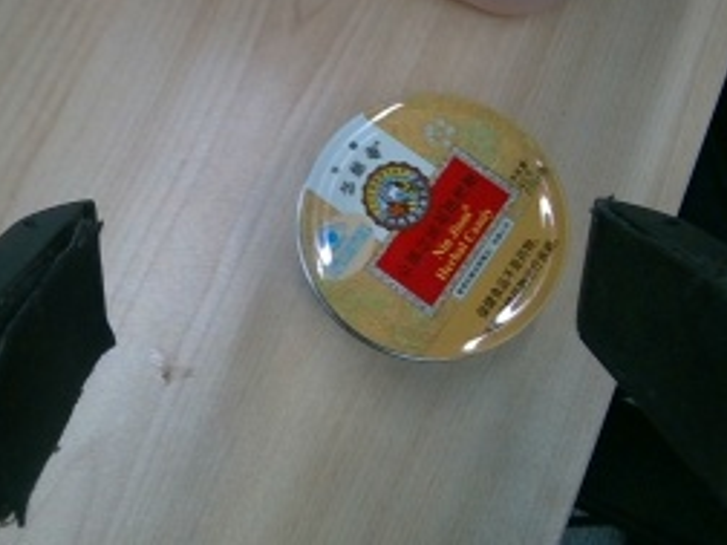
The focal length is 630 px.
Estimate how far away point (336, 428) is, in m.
0.18
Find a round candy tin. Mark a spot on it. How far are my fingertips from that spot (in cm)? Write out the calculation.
Where the fingertips would meet: at (330, 240), depth ≈ 11.4 cm
Round candy tin: at (431, 206), depth ≈ 16.4 cm
Forward = object depth - fingertip depth = 16.4 - 11.4 = 5.0 cm
Right of the fingertips ≈ 3.1 cm
Down from the fingertips ≈ -0.6 cm
Distance = √(forward² + right² + down²) = √(5.0² + 3.1² + (-0.6)²) = 5.9 cm
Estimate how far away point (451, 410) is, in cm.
17.6
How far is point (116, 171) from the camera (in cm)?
19.2
